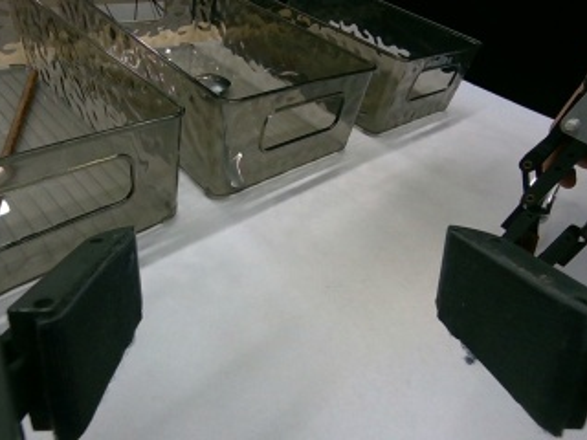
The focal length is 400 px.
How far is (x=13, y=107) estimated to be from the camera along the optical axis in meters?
0.303

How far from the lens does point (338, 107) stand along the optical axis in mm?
323

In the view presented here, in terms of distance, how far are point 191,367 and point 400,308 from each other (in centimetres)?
12.7

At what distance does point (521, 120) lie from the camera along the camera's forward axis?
51.2 centimetres

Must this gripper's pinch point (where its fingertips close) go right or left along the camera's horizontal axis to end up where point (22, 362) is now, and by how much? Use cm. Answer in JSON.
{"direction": "left", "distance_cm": 4.3}

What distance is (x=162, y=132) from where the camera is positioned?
0.661ft

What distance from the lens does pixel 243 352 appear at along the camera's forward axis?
0.197 m

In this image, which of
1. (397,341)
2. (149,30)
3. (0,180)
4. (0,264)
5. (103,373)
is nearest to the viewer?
(103,373)

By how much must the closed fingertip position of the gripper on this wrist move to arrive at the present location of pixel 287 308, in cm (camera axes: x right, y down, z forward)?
(-0.3, 4.2, 10.9)

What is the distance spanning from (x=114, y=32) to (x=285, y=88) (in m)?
0.143

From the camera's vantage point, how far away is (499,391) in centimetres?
21.6

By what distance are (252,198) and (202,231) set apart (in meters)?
0.051

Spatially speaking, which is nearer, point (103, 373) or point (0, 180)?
point (103, 373)

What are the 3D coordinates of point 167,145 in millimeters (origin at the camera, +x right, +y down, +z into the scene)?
(-68, -40, 210)

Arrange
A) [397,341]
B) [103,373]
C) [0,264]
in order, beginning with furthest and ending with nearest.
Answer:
[397,341], [0,264], [103,373]

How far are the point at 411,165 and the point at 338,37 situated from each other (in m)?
0.139

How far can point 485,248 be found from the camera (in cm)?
8.4

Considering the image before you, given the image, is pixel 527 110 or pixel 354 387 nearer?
pixel 354 387

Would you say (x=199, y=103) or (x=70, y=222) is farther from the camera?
(x=199, y=103)

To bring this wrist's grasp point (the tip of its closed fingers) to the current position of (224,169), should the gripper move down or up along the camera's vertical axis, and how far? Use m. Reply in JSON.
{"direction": "up", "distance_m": 0.041}

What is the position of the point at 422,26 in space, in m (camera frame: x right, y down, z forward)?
(0.147, -0.222, 0.469)

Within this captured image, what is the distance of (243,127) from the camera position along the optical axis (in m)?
0.247

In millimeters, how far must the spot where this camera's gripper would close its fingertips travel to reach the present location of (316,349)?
113

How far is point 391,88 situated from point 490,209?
13.5cm

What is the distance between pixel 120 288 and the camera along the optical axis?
0.273 ft

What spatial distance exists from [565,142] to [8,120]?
38.8 cm

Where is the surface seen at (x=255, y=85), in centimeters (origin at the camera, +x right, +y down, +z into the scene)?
(-4.1, -14.3, 42.0)
